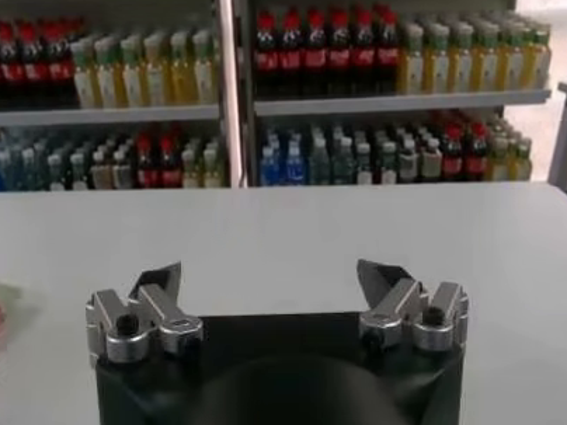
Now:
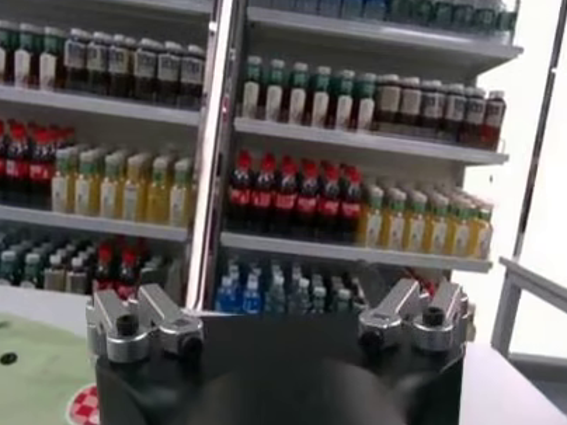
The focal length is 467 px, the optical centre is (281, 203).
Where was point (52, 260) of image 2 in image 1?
[96, 157]
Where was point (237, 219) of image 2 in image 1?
[269, 86]
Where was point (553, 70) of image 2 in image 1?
out of view
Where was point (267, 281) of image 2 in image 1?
[308, 145]
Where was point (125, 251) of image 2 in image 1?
[163, 138]
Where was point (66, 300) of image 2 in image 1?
[105, 198]
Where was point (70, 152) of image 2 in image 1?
[85, 43]
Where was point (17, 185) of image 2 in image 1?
[42, 89]
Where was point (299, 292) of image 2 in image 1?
[343, 152]
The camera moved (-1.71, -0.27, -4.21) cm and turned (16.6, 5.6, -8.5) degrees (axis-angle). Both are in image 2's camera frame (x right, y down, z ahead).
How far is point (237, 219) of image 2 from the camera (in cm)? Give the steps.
Match in image 1: (269, 86)
Lens distortion: small
Without the rotation = (269, 86) rotated by (-16.6, -5.6, 8.5) degrees = (231, 219)
Disparity in x = 231 - 237 = -6 px, too small to triangulate
Depth by eye ≈ 147.3 cm
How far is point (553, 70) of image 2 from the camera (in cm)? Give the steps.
Match in image 1: out of view, so can't triangulate
Depth by eye ≈ 135.8 cm
